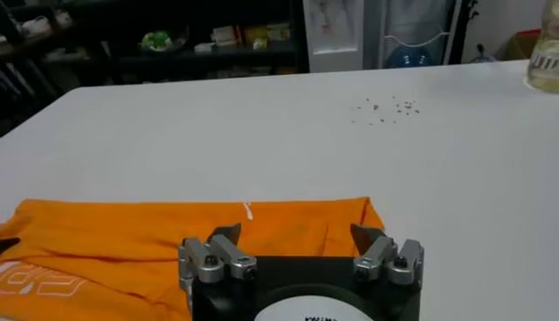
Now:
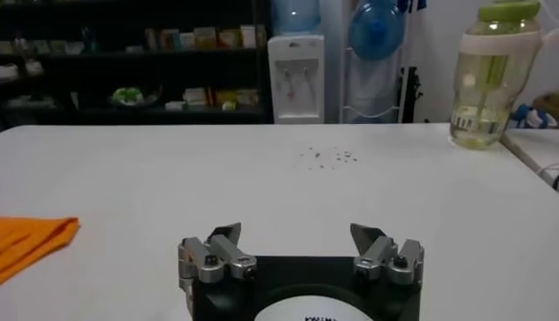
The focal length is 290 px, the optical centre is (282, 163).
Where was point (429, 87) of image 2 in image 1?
[487, 4]
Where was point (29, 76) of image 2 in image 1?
[61, 29]
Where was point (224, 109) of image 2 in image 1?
[255, 48]
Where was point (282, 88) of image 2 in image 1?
[317, 21]
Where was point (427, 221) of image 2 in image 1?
[503, 181]
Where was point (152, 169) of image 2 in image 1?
[211, 130]
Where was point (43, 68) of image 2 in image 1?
[71, 18]
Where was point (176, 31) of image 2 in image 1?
out of view
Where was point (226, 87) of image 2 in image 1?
[255, 23]
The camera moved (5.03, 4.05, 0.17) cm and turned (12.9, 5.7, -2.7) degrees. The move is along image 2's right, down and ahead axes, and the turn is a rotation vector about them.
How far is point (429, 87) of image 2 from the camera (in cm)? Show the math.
In image 1: (487, 4)
Lens distortion: small
Without the rotation = (487, 4) rotated by (-12.9, -5.7, 2.7) degrees = (437, 95)
Shift in x = 437 − 429 = 8 px, too small to triangulate
Estimated depth ≈ 178.6 cm
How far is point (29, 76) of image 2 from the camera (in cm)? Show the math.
In image 1: (61, 29)
Lens distortion: small
Without the rotation = (61, 29) rotated by (-12.9, -5.7, 2.7) degrees = (38, 84)
Shift in x = 38 − 29 = 9 px, too small to triangulate
Estimated depth ≈ 169.2 cm
